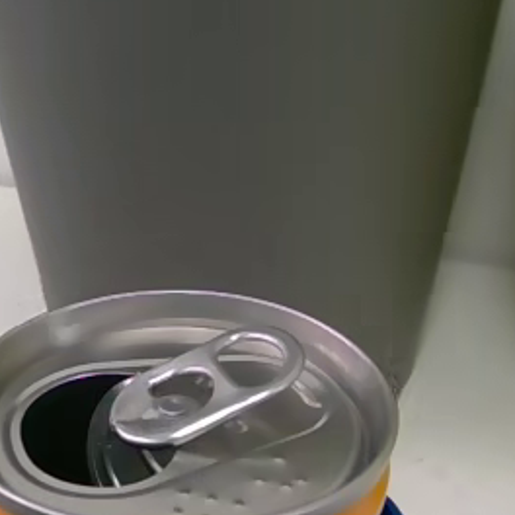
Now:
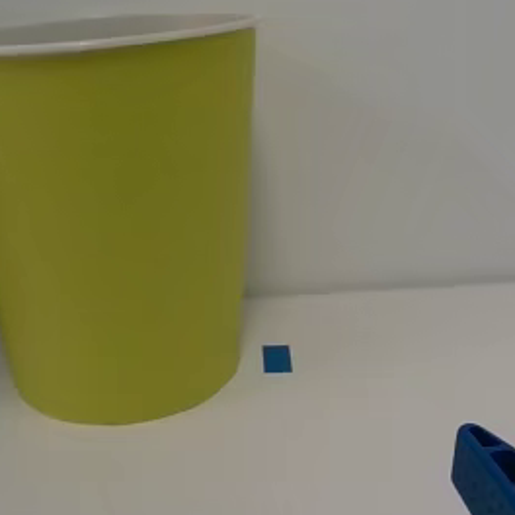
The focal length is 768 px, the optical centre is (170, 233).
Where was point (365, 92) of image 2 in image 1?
out of view
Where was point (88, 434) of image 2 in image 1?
out of view
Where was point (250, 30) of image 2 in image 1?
out of view
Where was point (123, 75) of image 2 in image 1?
out of view
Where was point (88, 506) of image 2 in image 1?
out of view
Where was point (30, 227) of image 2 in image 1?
out of view
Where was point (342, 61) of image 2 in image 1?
out of view
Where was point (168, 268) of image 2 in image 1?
out of view
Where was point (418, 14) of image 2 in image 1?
out of view
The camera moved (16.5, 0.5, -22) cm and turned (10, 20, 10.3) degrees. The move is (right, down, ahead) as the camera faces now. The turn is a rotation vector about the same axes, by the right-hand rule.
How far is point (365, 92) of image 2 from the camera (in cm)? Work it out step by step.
Match in image 1: out of view, so can't triangulate
Depth by eye ≈ 56.5 cm
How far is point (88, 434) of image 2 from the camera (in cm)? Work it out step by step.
Match in image 1: out of view, so can't triangulate
Depth by eye ≈ 46.0 cm
